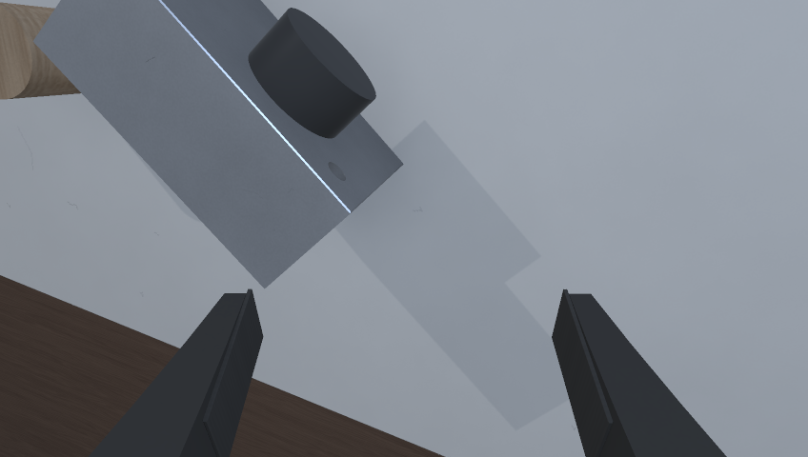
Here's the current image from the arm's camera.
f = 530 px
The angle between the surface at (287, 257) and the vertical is 90 deg.
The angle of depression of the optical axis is 69 deg.
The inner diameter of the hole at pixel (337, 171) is 1 centimetre.
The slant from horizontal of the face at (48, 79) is 90 deg.
